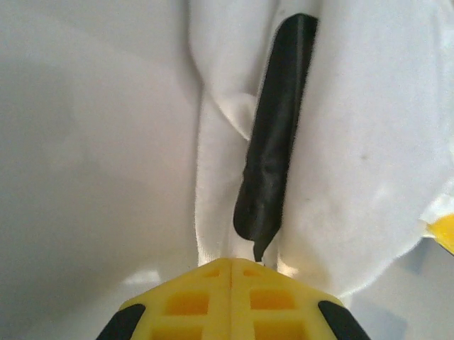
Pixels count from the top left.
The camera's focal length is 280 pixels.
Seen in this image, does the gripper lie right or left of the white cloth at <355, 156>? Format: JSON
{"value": "left"}
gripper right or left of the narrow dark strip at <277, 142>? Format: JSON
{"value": "left"}
